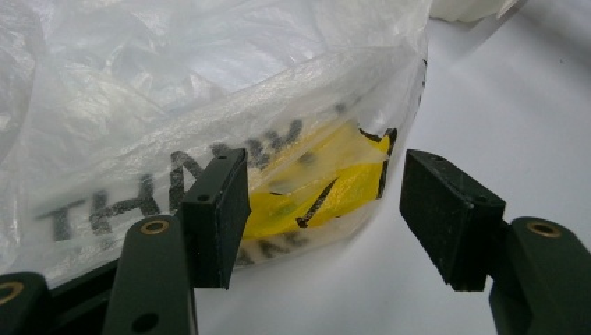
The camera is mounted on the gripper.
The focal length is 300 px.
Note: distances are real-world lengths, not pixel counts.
Prompt: Please determine how far apart point (98, 211) and point (194, 102) are.
Response: 2.7 inches

Prompt: From this vantage point, how far off is point (81, 176)?
Response: 4.7 inches

Prompt: what is distance of point (128, 131) to the camera
Response: 5.4 inches

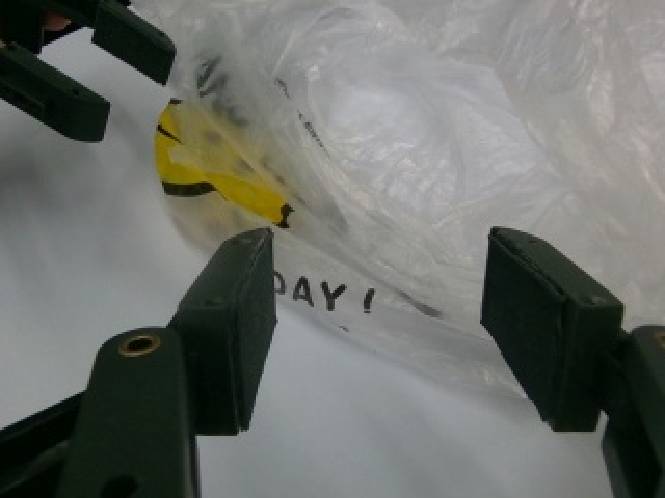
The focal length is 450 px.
Prompt: Please determine how far apart point (17, 258) and point (100, 123) are.
Response: 4.8 inches

Prompt: From this vantage point, how far off is point (356, 440)?
Response: 6.7 inches

Prompt: what is distance of point (100, 123) to the camera
Response: 7.6 inches

